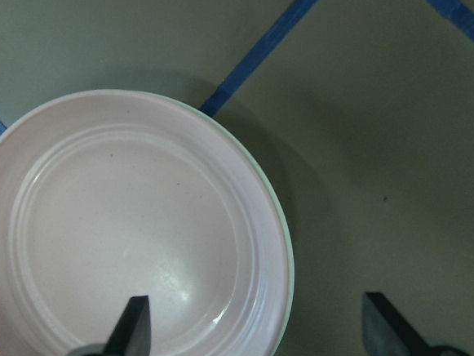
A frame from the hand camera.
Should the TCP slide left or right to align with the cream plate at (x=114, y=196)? Left
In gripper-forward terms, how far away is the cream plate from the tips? Approximately 3.5 inches
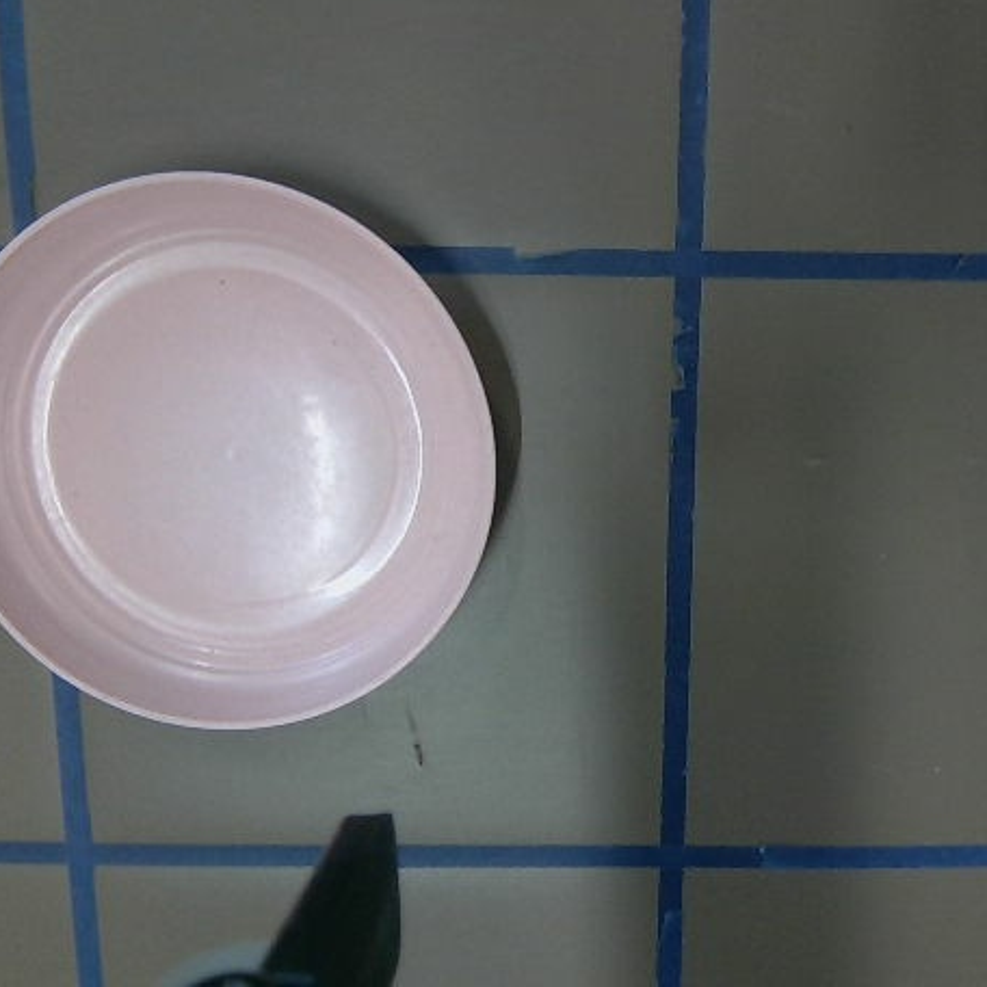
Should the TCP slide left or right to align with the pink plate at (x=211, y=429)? Left
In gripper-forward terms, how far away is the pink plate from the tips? Approximately 8.2 inches
